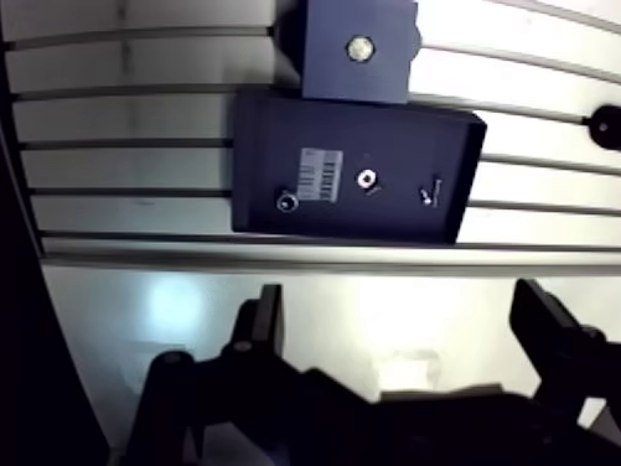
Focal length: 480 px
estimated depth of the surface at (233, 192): 0.400 meters
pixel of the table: (165, 291)
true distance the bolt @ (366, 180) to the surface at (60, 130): 0.288 meters
